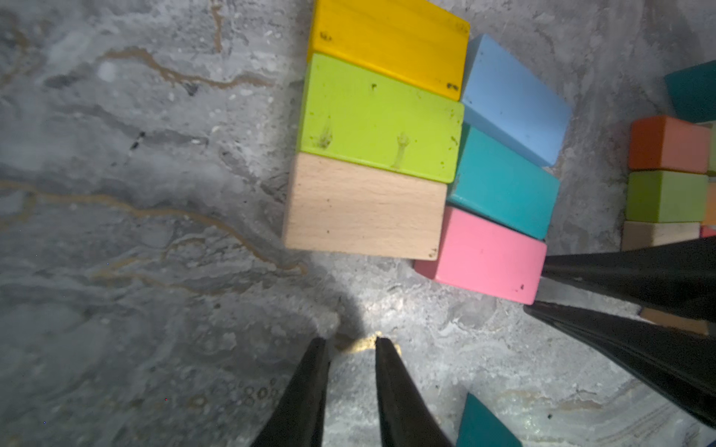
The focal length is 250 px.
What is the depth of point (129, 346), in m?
0.079
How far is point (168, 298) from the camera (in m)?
0.081
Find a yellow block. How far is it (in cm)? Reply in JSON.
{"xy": [401, 38], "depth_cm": 9.0}
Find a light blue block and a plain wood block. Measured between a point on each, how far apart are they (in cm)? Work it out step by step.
Light blue block: pixel (513, 107), depth ≈ 10.8 cm
Plain wood block: pixel (356, 208), depth ≈ 8.6 cm
Difference across the image ≈ 8.0 cm
Depth difference = 10.8 - 8.6 = 2.2 cm
Distance = √(difference across the image² + depth difference²) = √(8.0² + 2.2²) = 8.3 cm
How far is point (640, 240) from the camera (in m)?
0.158
